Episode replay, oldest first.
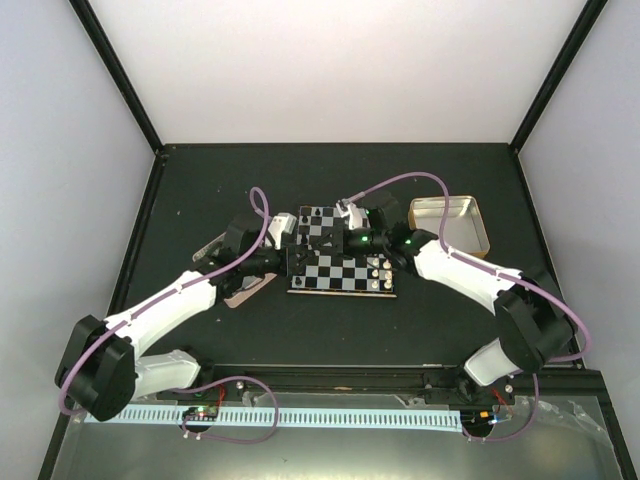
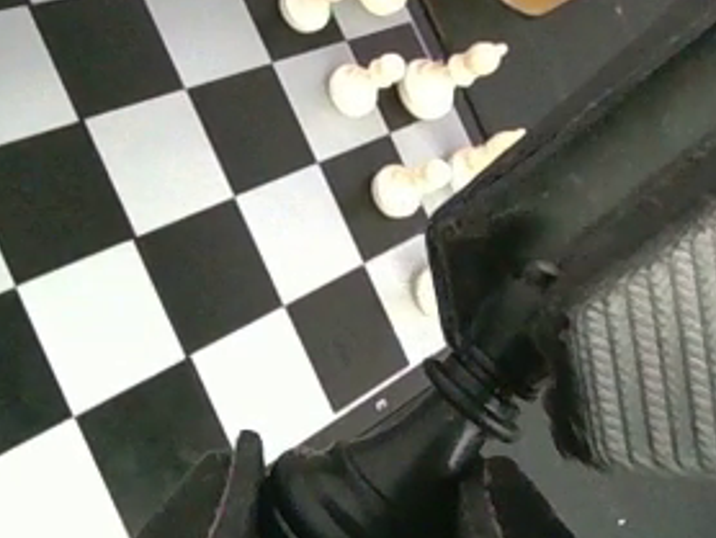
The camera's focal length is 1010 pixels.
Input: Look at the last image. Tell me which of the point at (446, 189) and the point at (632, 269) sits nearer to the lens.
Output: The point at (632, 269)
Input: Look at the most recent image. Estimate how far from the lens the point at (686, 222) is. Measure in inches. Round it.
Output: 3 inches
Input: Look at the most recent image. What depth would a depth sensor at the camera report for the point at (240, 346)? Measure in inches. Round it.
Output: 10 inches
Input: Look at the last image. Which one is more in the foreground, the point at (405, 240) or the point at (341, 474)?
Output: The point at (341, 474)
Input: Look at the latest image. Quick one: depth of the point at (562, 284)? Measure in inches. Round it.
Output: 3 inches
